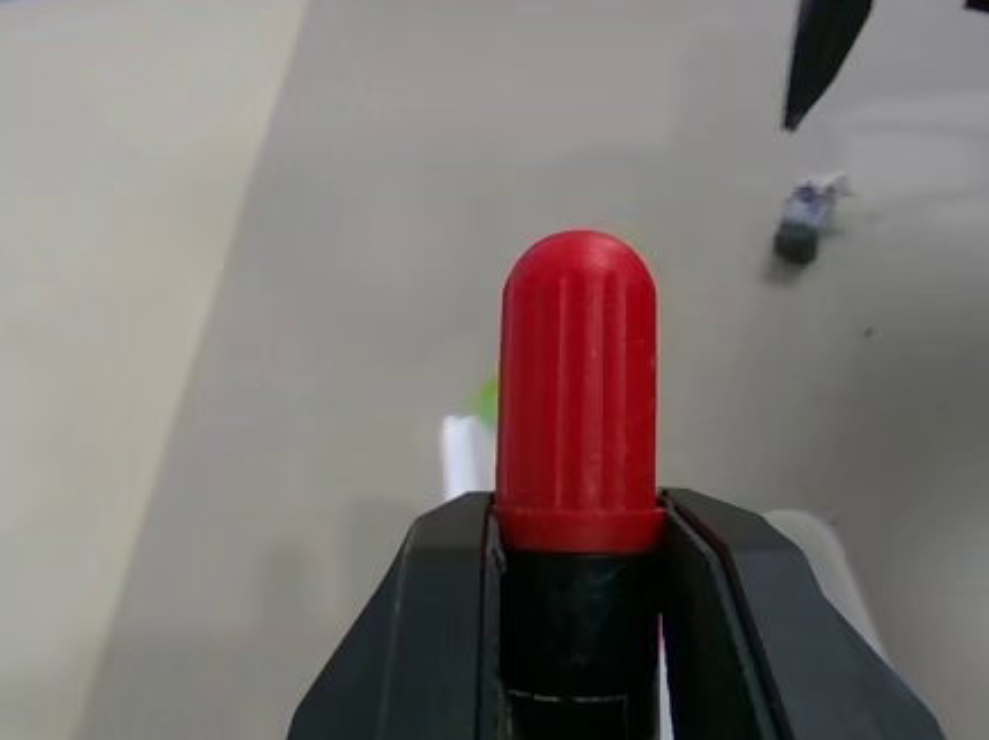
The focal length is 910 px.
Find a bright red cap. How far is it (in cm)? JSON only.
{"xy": [579, 393], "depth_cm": 9.2}
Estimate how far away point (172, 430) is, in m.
0.410
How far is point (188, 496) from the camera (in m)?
0.385
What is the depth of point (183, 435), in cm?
40.6
